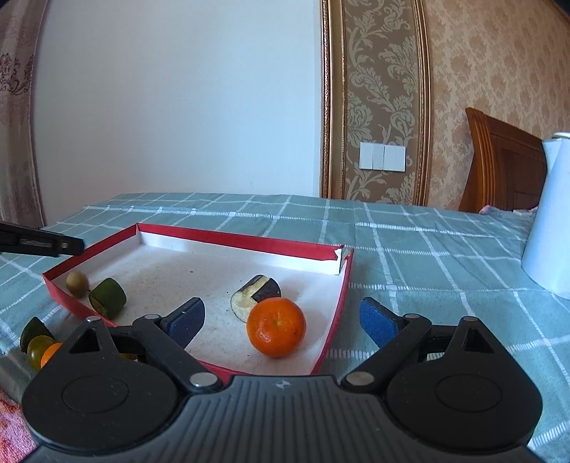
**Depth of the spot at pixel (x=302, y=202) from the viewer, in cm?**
60.6cm

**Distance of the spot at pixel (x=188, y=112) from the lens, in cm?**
81.4cm

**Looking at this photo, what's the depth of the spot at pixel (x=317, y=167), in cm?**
86.2cm

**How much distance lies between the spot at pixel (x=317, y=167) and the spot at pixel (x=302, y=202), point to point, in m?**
0.305m

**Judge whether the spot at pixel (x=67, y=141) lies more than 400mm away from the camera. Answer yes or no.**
yes

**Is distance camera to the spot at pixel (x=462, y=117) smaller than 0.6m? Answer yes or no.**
no

